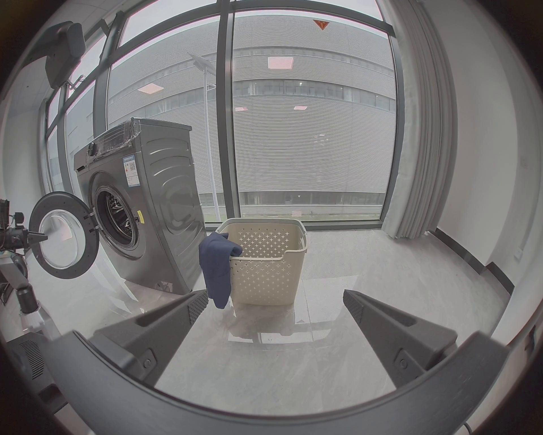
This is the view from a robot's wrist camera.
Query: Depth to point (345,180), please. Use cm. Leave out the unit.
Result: 117.0
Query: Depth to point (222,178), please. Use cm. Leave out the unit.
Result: 101.5
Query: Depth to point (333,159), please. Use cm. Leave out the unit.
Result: 109.8
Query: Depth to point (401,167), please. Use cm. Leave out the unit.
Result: 89.9
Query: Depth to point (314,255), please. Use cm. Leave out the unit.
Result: 97.8
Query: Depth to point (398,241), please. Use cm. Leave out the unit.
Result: 106.1
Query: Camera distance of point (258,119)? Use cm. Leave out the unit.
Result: 97.5
